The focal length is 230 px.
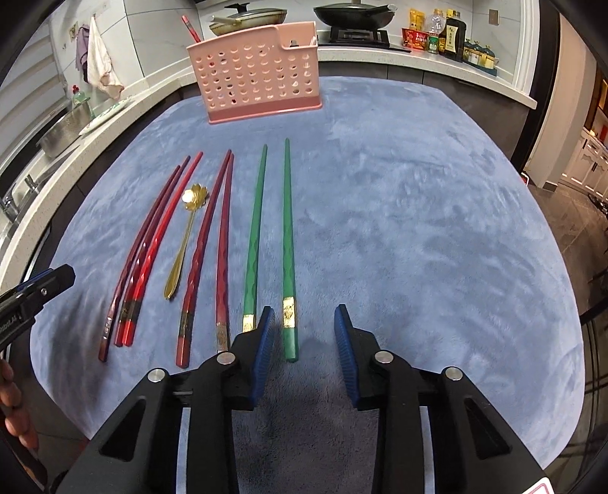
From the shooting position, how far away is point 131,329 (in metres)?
0.143

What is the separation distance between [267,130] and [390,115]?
0.592 ft

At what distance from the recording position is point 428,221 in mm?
175

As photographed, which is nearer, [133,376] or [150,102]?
[133,376]

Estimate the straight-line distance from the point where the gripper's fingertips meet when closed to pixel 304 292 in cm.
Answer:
2.7

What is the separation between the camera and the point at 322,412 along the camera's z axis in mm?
111

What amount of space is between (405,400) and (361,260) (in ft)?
0.376

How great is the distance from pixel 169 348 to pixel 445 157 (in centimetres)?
33.0

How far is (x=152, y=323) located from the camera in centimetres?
14.8

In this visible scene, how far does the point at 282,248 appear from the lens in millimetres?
174

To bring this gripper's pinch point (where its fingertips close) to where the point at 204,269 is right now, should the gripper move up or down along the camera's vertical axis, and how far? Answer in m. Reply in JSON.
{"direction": "up", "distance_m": 0.026}

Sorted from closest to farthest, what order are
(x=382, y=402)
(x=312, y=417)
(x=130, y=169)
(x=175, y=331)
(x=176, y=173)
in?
(x=382, y=402)
(x=312, y=417)
(x=175, y=331)
(x=176, y=173)
(x=130, y=169)

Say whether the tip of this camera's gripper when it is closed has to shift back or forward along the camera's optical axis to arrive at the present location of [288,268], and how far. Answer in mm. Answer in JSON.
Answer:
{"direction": "forward", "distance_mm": 33}

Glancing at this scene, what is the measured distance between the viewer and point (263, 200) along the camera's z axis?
0.204 meters

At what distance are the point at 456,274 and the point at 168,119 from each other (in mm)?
575

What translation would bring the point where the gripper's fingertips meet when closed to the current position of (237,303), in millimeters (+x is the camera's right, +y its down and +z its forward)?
(-47, -4, 23)

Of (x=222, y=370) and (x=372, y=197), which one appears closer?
(x=222, y=370)

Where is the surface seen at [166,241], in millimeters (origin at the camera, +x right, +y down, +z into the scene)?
(-129, -13, 191)

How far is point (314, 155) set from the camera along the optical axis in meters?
0.235

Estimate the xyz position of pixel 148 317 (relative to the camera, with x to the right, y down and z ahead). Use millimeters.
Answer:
(-123, 49, 151)

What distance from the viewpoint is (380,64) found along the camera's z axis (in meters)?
0.509

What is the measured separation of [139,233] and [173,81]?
676 millimetres

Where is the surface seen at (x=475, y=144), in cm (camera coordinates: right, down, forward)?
(24.5, -16.0, 24.5)

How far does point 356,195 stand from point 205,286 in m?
0.144

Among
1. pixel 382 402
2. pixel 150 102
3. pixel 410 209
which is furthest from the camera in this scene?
pixel 150 102

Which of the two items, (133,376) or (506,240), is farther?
(506,240)

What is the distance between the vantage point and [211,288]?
161mm
